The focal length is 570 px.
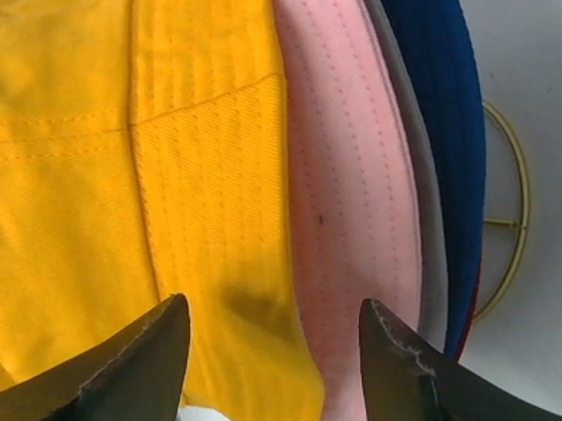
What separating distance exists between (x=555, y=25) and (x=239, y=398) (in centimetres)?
22.4

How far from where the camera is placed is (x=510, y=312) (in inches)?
10.84

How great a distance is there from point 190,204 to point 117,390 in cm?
8.5

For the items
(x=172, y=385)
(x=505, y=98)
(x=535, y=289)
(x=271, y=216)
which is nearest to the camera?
(x=172, y=385)

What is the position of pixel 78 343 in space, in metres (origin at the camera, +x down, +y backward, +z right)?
(0.044, -0.185, -0.067)

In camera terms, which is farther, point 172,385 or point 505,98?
point 505,98

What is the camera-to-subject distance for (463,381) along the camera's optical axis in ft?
0.285

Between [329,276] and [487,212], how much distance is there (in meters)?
0.155

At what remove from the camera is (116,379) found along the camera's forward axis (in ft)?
0.291

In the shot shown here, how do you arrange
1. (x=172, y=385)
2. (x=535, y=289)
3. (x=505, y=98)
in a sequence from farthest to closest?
(x=505, y=98), (x=535, y=289), (x=172, y=385)

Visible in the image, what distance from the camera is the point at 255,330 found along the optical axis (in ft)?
0.551

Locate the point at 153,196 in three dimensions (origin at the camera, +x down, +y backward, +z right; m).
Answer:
(-0.004, -0.171, -0.038)

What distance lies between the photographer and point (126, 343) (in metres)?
0.105

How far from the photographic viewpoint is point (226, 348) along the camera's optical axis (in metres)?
0.171

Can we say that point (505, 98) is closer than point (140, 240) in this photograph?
No

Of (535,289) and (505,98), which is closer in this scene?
(535,289)

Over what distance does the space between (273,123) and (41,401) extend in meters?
0.099

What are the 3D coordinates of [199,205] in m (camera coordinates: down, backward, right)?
(-0.001, -0.167, -0.024)

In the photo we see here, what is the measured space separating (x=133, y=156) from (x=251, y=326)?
0.203ft

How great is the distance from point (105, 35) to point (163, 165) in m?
0.045

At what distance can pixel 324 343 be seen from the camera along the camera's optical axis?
7.01 inches

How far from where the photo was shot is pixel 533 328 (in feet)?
0.863

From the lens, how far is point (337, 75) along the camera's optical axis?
15.7 cm
